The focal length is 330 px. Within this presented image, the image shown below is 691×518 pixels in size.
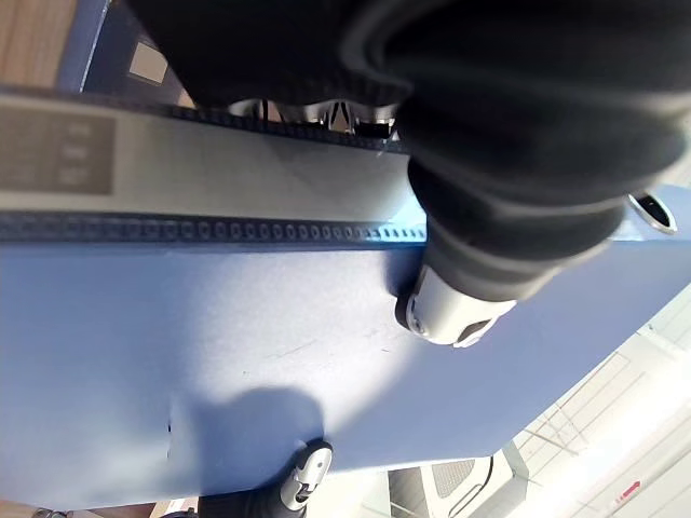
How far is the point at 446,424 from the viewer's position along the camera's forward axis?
0.764 feet

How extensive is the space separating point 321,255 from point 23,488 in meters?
0.197

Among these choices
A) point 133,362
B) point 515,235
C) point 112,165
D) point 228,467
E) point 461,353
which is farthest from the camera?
point 228,467

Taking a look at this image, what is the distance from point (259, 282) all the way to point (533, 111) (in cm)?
7.4

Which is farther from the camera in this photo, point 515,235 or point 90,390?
point 90,390

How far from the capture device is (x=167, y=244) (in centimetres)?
7.8

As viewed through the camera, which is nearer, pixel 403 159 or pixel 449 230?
pixel 449 230

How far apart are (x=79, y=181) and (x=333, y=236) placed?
62 mm

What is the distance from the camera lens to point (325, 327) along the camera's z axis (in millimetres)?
116

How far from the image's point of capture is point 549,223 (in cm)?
5.7

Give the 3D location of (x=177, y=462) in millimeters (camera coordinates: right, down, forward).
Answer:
(-94, 102, 173)

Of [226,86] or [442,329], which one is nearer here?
[226,86]

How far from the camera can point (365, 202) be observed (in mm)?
100

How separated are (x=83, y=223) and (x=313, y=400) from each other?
12.0cm

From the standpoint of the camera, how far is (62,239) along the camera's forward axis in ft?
0.238

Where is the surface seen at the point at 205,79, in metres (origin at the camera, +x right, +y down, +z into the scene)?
(-0.031, -0.040, 0.069)

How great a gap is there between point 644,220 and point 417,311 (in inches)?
4.07

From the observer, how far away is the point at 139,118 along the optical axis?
93 millimetres

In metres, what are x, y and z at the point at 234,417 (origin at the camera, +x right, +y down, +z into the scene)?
(-0.056, 0.069, 0.153)

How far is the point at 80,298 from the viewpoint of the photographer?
8.3cm

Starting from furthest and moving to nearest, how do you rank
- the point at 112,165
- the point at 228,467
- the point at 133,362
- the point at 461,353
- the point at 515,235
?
the point at 228,467 > the point at 461,353 > the point at 133,362 > the point at 112,165 > the point at 515,235

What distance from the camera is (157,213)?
0.080 meters

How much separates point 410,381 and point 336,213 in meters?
0.109
